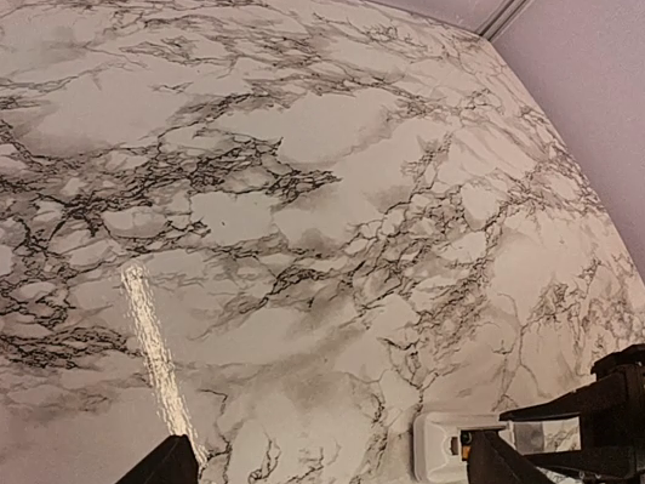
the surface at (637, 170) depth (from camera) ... 580 mm
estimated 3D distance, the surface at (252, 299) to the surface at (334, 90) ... 238 mm
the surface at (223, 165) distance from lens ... 285 mm
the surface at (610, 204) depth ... 618 mm
